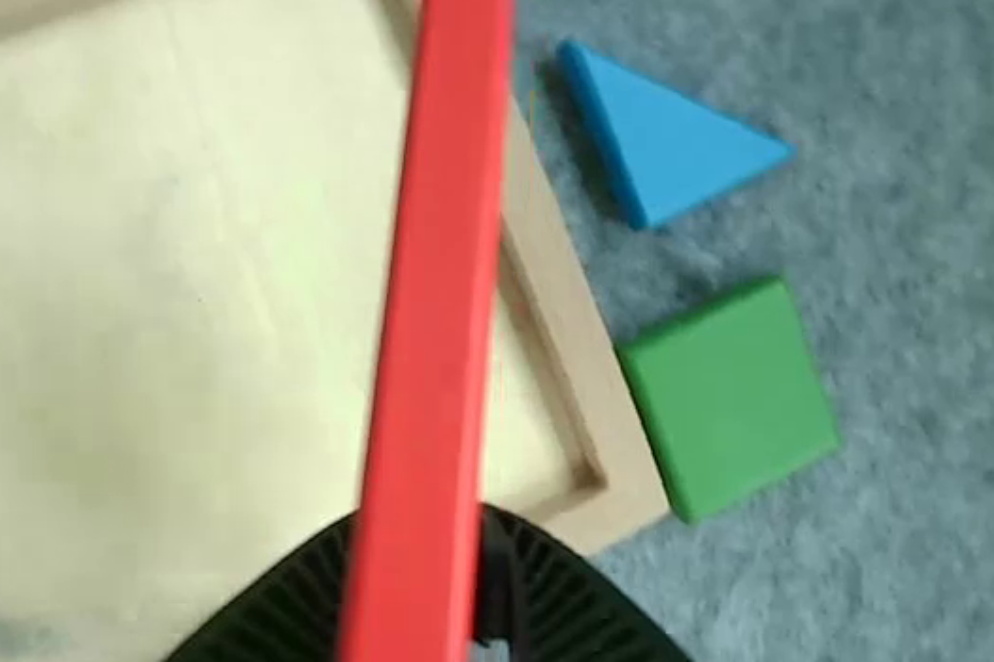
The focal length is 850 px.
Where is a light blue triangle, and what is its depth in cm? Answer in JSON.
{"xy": [670, 148], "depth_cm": 15.1}
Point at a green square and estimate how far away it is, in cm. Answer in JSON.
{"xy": [732, 397], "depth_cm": 15.7}
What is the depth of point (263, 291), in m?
0.140
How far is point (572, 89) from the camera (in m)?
0.150
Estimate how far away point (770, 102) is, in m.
0.165
